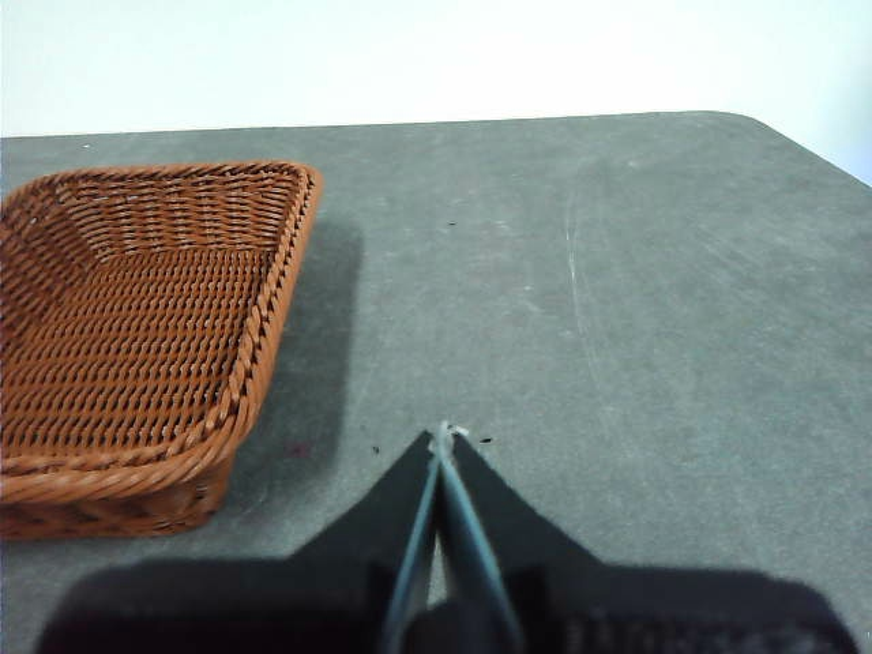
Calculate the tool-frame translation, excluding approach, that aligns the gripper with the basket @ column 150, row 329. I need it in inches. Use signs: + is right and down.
[-6.6, 2.2]
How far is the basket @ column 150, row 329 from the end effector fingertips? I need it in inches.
11.1
